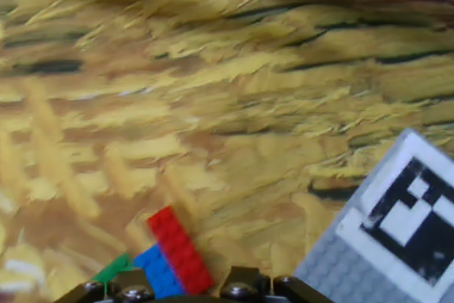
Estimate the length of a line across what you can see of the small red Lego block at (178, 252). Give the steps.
Real size: about 1.6 cm
Endpoints: (167, 260), (192, 244)
Apparent size = sqrt((192 - 167)^2 + (260 - 244)^2) = 30 px
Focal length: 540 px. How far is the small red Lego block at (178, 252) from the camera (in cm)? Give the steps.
Depth = focal length * real size / apparent size = 540 * 1.6 / 30 = 28.8 cm
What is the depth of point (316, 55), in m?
0.304
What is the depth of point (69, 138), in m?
0.312
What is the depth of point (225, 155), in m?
0.306
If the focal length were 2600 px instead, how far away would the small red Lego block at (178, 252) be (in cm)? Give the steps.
Depth = focal length * real size / apparent size = 2600 * 1.6 / 30 = 138.7 cm
